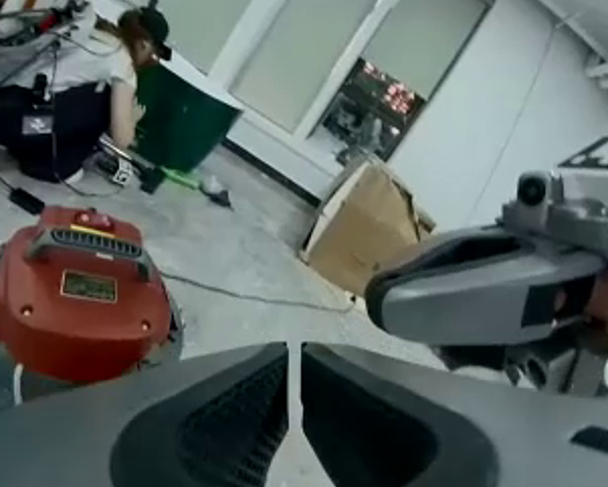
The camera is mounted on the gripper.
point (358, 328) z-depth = 1.46 meters
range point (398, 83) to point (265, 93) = 1.23 meters
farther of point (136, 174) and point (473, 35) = point (473, 35)
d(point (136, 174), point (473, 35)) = 2.86 meters
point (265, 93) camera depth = 2.60 meters
